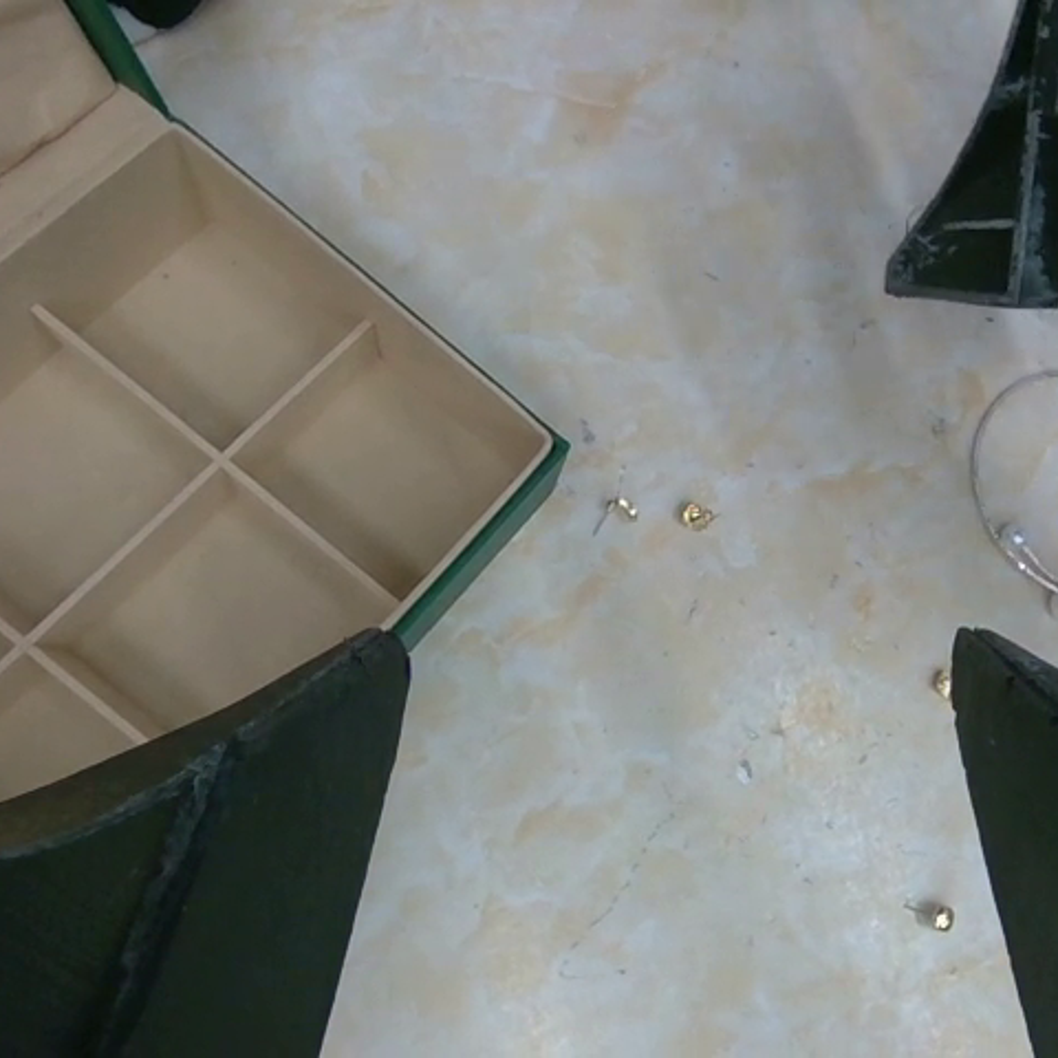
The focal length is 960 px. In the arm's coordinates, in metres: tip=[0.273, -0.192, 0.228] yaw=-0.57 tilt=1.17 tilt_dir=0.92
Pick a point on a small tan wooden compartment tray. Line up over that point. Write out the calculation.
Small tan wooden compartment tray: at (142, 463)
Going straight down, the gripper lands at: (560, 744)
Offset right in the image ~ -0.153 m
Offset up in the image ~ 0.093 m
Image right, in the arm's axes = (cos(yaw), sin(yaw)) = (cos(-0.57), sin(-0.57)) = (0.842, -0.540)
Image up, in the arm's axes = (-sin(yaw), cos(yaw)) = (0.540, 0.842)
Move = offset right * image right + offset up * image up = -0.153 * (0.842, -0.540) + 0.093 * (0.540, 0.842) = (-0.079, 0.161) m
Target = tip + move = (0.273, -0.192) + (-0.079, 0.161) = (0.194, -0.031) m
Distance to move = sqrt((-0.079)**2 + 0.161**2) = 0.179 m
Lined up before moving (within 0.02 m)? 0.179 >= 0.02, so no
